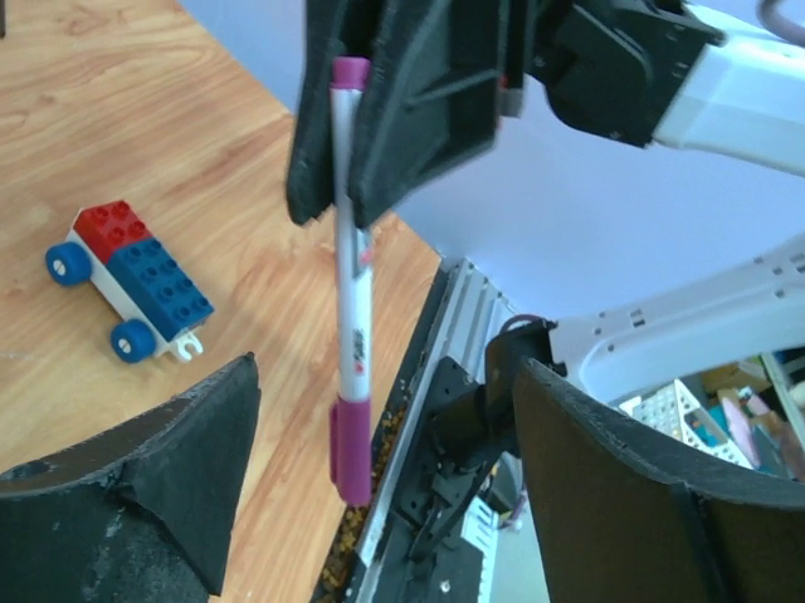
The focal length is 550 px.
the blue-and-red block located at (125, 245) long side - 0.096 m
true width of the blue-and-red block located at (125, 245) - 0.036 m
object width the purple cap located at (350, 413) - 0.013 m
real distance the purple cap located at (350, 413) to the blue-and-red block located at (125, 245) - 0.238 m
the purple cap located at (350, 413) range from camera - 0.172 m
